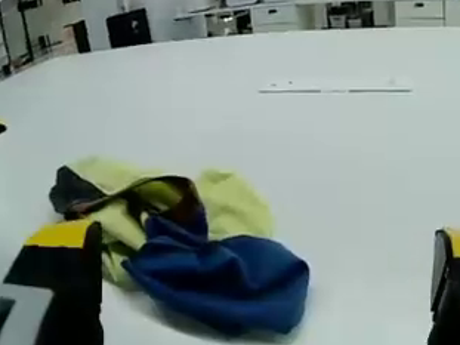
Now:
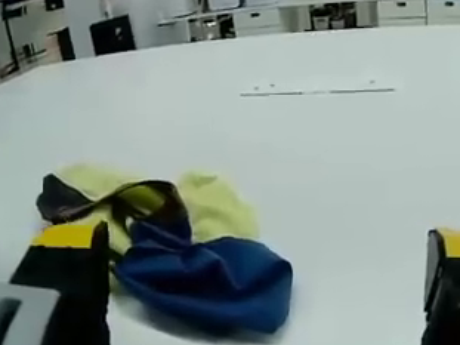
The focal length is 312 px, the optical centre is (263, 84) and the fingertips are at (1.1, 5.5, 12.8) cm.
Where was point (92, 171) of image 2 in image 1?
[106, 164]
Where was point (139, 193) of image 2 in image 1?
[155, 188]
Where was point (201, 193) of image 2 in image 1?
[218, 189]
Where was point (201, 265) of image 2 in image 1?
[217, 263]
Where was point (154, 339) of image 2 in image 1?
[167, 338]
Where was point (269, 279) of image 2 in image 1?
[286, 278]
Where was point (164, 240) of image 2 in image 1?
[180, 237]
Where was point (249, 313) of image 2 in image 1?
[264, 312]
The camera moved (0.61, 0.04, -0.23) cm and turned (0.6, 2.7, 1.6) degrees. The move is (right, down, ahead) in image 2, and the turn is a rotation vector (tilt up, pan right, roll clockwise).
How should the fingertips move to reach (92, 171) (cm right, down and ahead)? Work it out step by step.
Same point in image 1: (106, 164)
Lens distortion: too large to triangulate
Estimated depth ~ 28.5 cm
Right of the camera ~ -18.1 cm
Down from the camera ~ 9.1 cm
From the fingertips = (right, down, depth) - fingertips = (-18.1, 9.1, 28.5) - (1.1, 5.5, 12.8) = (-19.2, 3.6, 15.7) cm
Is that point where the fingertips would close? no
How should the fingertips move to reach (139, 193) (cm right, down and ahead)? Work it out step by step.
Same point in image 1: (155, 188)
Lens distortion: too large to triangulate
Estimated depth ~ 25.6 cm
Right of the camera ~ -11.3 cm
Down from the camera ~ 9.9 cm
From the fingertips = (right, down, depth) - fingertips = (-11.3, 9.9, 25.6) - (1.1, 5.5, 12.8) = (-12.4, 4.4, 12.8) cm
Is that point where the fingertips would close? no
